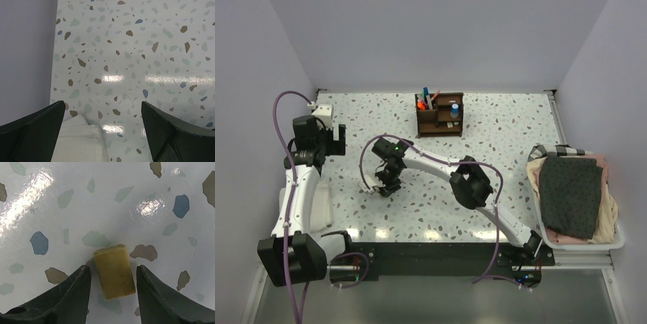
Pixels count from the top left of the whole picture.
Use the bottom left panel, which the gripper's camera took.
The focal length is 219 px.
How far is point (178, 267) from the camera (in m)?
0.158
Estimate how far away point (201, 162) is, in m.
0.147
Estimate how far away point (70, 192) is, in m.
0.143
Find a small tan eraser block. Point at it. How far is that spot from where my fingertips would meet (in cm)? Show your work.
Where the fingertips would meet: at (111, 270), depth ≈ 14.9 cm
Small tan eraser block: at (113, 271), depth ≈ 14.1 cm
Ahead = object depth − fingertip depth = 14.1 − 14.9 = -0.8 cm
Right of the fingertips ≈ 0.1 cm
Down from the fingertips ≈ 0.0 cm
Total distance = √(ahead² + right² + down²) = √((-0.8)² + 0.1² + 0.0²) = 0.8 cm
